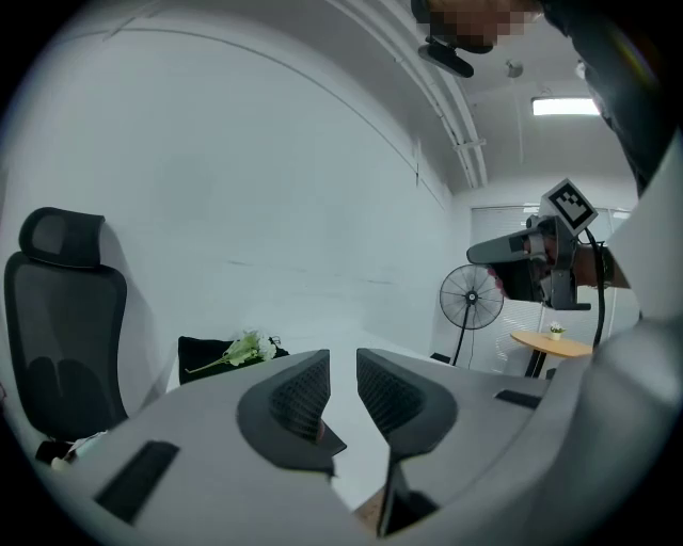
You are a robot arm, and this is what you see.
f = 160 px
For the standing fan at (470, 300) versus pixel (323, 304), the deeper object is the standing fan at (470, 300).
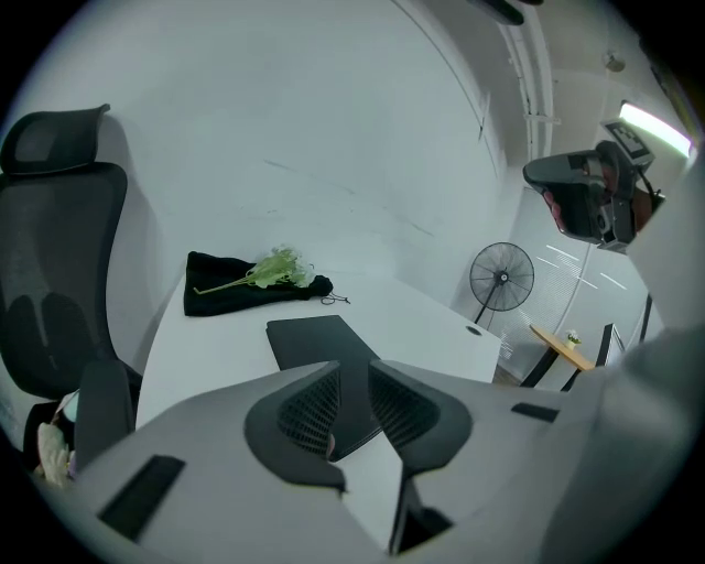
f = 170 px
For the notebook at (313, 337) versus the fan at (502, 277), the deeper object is the fan.
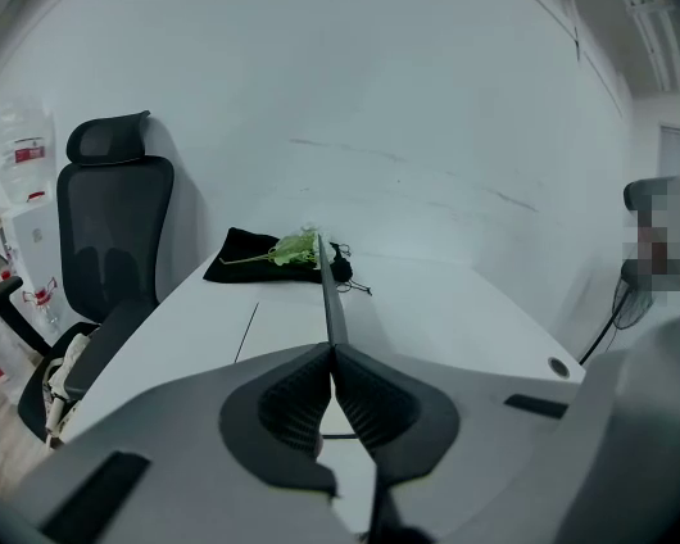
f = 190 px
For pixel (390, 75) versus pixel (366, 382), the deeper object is pixel (390, 75).
